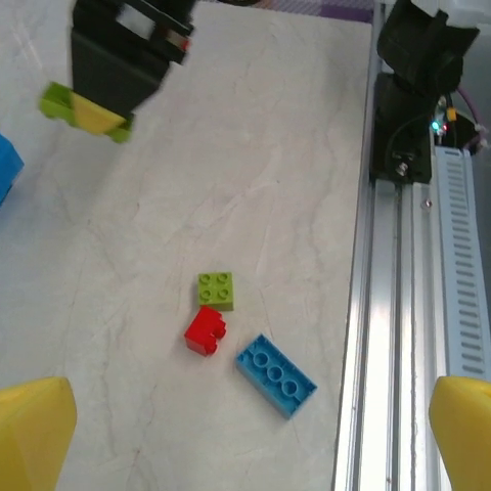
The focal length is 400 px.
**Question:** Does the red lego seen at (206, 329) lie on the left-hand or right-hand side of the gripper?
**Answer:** Left

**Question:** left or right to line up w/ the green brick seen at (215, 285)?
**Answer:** Left

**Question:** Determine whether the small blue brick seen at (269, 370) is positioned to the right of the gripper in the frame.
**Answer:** Yes

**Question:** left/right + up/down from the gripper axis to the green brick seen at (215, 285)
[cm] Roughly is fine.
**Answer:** Left by 3 centimeters; down by 12 centimeters

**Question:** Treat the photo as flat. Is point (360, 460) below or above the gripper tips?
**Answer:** Below

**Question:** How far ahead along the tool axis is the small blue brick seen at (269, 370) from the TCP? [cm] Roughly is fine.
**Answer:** 18 centimeters

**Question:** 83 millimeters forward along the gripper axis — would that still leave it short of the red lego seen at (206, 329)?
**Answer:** Yes

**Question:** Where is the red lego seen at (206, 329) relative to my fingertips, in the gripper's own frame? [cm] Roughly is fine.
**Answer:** Left by 4 centimeters; down by 14 centimeters; forward by 20 centimeters

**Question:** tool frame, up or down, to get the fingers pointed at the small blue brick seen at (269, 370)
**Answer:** Down

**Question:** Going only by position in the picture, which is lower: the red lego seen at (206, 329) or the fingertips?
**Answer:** The fingertips

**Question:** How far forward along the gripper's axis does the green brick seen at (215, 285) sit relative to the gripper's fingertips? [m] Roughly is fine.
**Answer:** 0.25 meters

